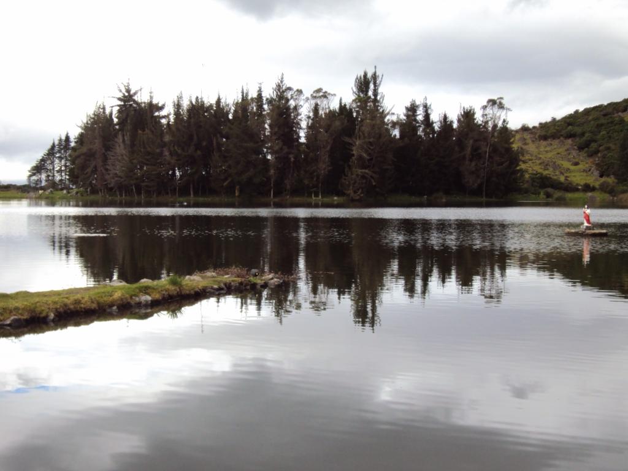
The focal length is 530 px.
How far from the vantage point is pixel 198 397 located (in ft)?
36.5

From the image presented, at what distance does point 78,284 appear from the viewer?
22562mm

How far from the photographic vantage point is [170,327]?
1669cm

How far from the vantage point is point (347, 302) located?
813 inches

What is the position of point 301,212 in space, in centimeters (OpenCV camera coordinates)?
(-178, -325, 7556)

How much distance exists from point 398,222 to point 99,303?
4408 cm

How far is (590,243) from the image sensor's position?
39.8 meters

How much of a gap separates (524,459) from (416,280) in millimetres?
16904

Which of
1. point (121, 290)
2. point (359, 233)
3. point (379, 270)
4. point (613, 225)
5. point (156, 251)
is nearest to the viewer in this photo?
point (121, 290)

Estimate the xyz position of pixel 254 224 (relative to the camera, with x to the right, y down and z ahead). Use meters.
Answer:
(-6.23, -1.18, 55.75)

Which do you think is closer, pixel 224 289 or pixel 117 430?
pixel 117 430

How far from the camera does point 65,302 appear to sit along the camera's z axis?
1767cm

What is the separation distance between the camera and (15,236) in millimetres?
40906

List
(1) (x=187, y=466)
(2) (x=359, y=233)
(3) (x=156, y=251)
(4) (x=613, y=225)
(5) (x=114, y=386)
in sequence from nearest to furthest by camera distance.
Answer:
(1) (x=187, y=466) < (5) (x=114, y=386) < (3) (x=156, y=251) < (2) (x=359, y=233) < (4) (x=613, y=225)

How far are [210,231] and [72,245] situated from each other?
13340 mm

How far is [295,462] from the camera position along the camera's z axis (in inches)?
337

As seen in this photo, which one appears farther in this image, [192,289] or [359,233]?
[359,233]

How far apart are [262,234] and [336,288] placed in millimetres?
22454

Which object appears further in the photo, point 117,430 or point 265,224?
point 265,224

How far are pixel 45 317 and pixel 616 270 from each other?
27.1m

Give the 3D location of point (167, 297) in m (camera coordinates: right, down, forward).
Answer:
(-5.48, 2.33, 20.05)

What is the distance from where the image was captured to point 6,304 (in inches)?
666

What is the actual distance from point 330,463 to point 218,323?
369 inches
